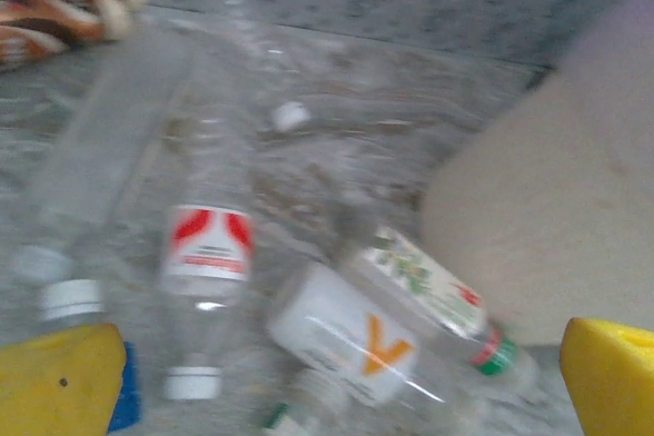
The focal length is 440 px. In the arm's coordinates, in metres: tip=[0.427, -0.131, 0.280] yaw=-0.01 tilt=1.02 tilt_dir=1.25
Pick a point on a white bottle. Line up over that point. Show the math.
White bottle: at (321, 319)
Where the gripper would land: (181, 394)
Gap right in the image ≈ 0.084 m
Gap up in the image ≈ 0.049 m
Image right, in the arm's axes = (cos(yaw), sin(yaw)) = (cos(-0.01), sin(-0.01)) = (1.000, -0.010)
Image up, in the arm's axes = (-sin(yaw), cos(yaw)) = (0.010, 1.000)
Move = gap right · image right + gap up · image up = 0.084 · (1.000, -0.010) + 0.049 · (0.010, 1.000) = (0.084, 0.048) m
Goal = tip + move = (0.427, -0.131) + (0.084, 0.048) = (0.511, -0.083) m
Length of the move = √(0.084² + 0.048²) = 0.097 m
Already lined up (within 0.02 m)? 0.097 ≥ 0.02, so no
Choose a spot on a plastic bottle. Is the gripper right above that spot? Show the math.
Plastic bottle: at (376, 258)
Where the gripper would land: (181, 394)
Gap right in the image ≈ 0.130 m
Gap up in the image ≈ 0.099 m
Image right, in the arm's axes = (cos(yaw), sin(yaw)) = (cos(-0.01), sin(-0.01)) = (1.000, -0.010)
Image up, in the arm's axes = (-sin(yaw), cos(yaw)) = (0.010, 1.000)
Move = gap right · image right + gap up · image up = 0.130 · (1.000, -0.010) + 0.099 · (0.010, 1.000) = (0.131, 0.098) m
Goal = tip + move = (0.427, -0.131) + (0.131, 0.098) = (0.558, -0.033) m
Length of the move = √(0.131² + 0.098²) = 0.164 m
Lined up (within 0.02 m)? 0.164 ≥ 0.02, so no
